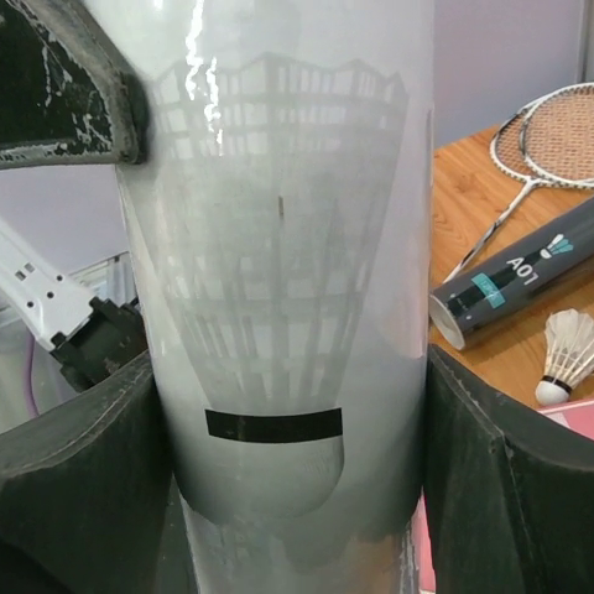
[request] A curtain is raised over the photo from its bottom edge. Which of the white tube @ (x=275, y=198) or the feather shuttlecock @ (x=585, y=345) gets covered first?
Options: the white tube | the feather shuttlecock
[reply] the feather shuttlecock
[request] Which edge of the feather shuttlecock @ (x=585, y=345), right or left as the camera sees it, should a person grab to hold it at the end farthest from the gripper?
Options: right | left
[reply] right
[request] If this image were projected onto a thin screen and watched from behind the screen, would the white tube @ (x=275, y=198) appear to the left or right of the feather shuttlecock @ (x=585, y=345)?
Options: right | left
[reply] right
